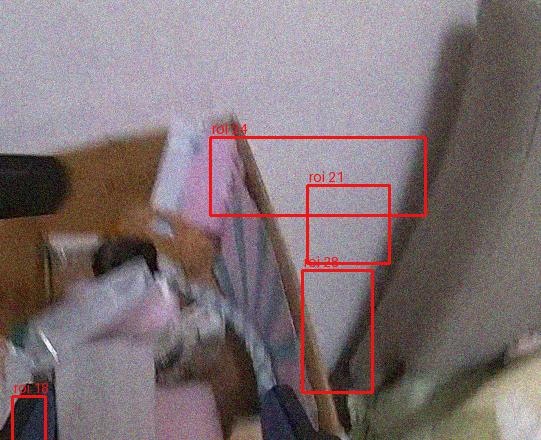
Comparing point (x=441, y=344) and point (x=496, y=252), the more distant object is point (x=441, y=344).
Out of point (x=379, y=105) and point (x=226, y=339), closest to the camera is point (x=226, y=339).
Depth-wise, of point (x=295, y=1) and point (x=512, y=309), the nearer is point (x=295, y=1).
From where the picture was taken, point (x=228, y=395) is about 0.247 meters away.
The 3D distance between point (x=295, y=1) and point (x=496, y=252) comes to 0.277 meters.
